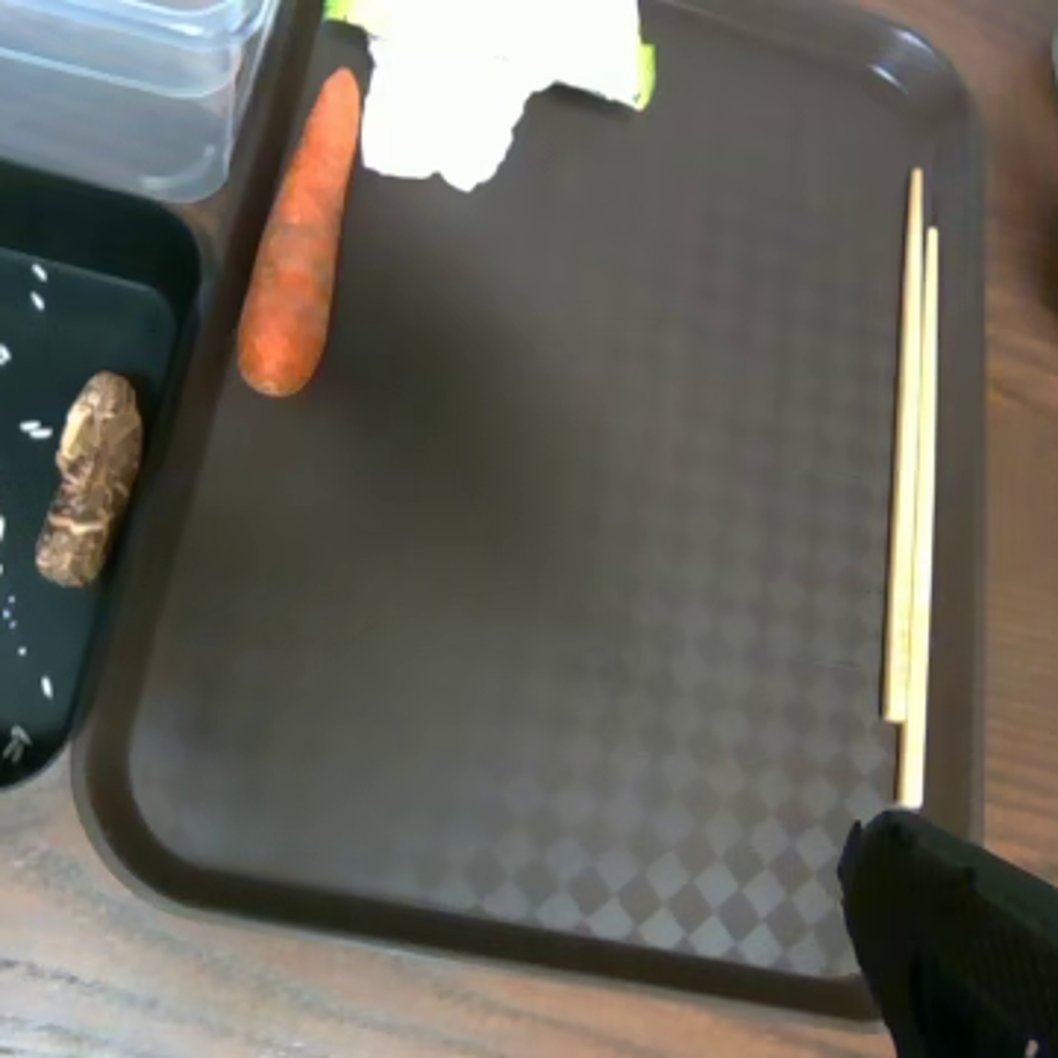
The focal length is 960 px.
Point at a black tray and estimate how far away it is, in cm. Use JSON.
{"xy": [486, 730], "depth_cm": 31.6}
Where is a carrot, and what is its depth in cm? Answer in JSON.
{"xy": [289, 295], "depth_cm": 33.5}
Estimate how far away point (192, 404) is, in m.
0.328
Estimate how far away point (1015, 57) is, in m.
0.446
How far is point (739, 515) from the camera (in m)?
0.354
